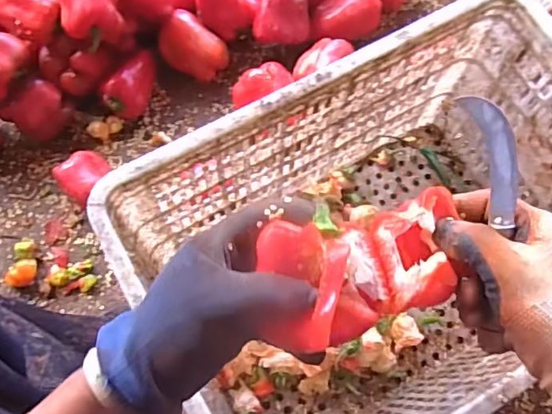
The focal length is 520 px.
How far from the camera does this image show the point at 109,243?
1.535 ft

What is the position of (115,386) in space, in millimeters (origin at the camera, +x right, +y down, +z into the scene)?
(-93, 104, 302)

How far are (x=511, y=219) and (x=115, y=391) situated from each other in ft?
0.900

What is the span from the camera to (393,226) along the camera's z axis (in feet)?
1.168

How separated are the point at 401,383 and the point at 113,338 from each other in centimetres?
48.8

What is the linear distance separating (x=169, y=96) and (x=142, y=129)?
72 millimetres

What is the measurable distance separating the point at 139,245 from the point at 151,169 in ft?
0.474

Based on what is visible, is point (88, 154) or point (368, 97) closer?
point (368, 97)

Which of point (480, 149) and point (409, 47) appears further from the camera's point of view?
point (480, 149)

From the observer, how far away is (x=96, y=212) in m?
0.480

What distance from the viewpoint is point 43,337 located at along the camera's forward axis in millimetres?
449

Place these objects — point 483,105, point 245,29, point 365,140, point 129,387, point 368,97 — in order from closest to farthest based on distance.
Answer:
point 129,387 → point 483,105 → point 368,97 → point 365,140 → point 245,29

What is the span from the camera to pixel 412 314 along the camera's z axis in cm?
70.6

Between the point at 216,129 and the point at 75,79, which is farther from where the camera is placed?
the point at 75,79

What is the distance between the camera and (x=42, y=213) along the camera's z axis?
81.2cm

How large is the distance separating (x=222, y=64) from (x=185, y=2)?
11.8 cm

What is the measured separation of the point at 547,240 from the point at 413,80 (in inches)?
14.27

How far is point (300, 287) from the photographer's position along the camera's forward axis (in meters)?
0.320

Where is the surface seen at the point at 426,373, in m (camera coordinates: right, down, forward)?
(0.204, 0.226, 0.704)

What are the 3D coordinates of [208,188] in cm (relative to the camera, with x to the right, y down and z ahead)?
(-7.7, -2.1, 60.7)

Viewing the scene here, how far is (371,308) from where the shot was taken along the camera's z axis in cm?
35.4

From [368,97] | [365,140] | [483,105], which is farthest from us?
[365,140]

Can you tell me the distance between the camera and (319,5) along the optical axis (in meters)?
0.849
